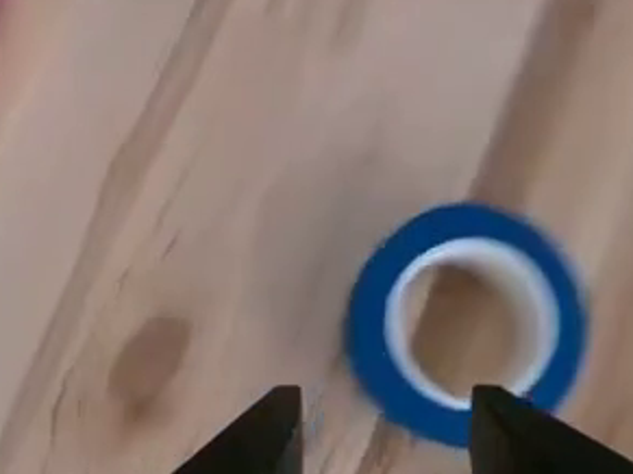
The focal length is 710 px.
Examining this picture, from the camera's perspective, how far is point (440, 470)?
19.6 cm

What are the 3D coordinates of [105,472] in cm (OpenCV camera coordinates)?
(-5.9, 6.6, 19.2)

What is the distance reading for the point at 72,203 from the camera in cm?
20.9

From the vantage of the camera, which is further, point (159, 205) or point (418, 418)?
point (159, 205)

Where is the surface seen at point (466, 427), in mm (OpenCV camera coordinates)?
(38, 48, 174)

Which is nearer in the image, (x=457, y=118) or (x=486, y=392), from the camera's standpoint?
(x=486, y=392)

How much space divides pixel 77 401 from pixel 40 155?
7.3cm

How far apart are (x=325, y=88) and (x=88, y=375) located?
11.0 cm

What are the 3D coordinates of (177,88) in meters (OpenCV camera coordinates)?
(-0.042, -0.045, 0.217)

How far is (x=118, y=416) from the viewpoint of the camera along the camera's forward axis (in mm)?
196

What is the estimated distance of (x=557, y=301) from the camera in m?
0.181

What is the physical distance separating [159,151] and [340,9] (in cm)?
7.1

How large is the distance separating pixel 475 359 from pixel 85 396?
0.112 metres

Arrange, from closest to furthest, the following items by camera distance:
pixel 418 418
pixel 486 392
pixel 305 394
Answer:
1. pixel 486 392
2. pixel 418 418
3. pixel 305 394

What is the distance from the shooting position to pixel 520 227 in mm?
186

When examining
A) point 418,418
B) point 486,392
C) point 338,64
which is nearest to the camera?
point 486,392

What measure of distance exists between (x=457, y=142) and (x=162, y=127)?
89mm

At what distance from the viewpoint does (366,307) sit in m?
0.181

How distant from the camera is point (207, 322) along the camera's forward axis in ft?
0.664

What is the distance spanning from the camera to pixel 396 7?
0.226 meters

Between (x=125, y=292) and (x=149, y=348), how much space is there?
1.8 centimetres

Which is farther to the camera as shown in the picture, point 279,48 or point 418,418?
point 279,48

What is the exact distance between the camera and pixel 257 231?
0.209 meters
